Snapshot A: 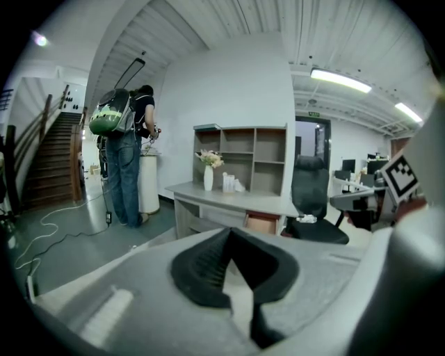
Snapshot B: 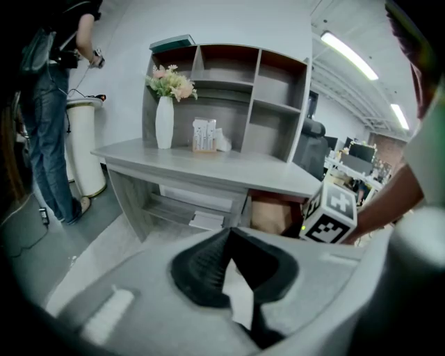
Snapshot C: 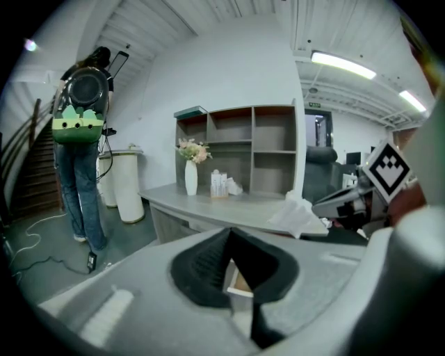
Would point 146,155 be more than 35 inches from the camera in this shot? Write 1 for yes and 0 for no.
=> 1
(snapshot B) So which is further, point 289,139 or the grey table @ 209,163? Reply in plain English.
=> It would be point 289,139.
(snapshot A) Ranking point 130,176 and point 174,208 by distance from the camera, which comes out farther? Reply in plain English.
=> The more distant is point 174,208.
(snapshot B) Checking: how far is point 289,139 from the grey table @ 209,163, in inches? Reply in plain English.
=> Somewhere around 18.6 inches.
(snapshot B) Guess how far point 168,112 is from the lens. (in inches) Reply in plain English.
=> Roughly 13.4 inches.
